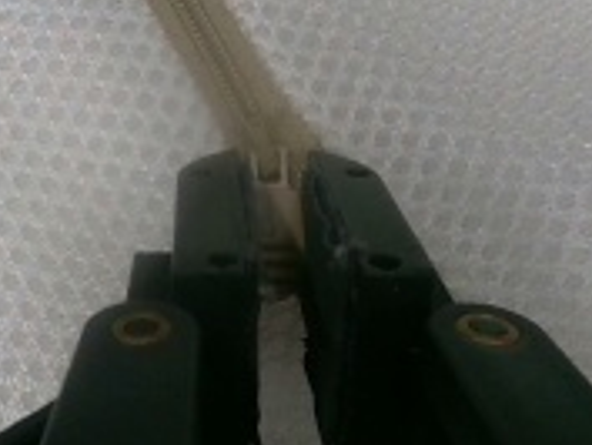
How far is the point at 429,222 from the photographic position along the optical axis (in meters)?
0.114

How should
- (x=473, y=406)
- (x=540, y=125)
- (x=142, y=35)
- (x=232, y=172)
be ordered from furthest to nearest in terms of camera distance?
1. (x=540, y=125)
2. (x=142, y=35)
3. (x=232, y=172)
4. (x=473, y=406)

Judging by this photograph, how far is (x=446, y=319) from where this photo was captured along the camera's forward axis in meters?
0.075

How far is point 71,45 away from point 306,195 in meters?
0.049

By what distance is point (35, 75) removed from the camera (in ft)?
0.368

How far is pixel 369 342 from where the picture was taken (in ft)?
0.253

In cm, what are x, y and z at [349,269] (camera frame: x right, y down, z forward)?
(0.5, 0.5, 7.8)

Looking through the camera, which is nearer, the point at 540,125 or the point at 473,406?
the point at 473,406

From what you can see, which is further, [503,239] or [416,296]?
[503,239]

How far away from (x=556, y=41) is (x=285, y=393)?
9.0 cm

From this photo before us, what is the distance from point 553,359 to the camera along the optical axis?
0.231ft

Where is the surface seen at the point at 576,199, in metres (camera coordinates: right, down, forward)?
(0.043, -0.004, 0.119)

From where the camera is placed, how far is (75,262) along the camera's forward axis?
10.1cm

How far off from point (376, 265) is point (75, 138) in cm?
5.5

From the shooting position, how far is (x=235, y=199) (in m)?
0.090

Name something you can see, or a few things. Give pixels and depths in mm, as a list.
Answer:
- zipper [272,165]: 110 mm

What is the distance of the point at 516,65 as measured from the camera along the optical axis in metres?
0.141
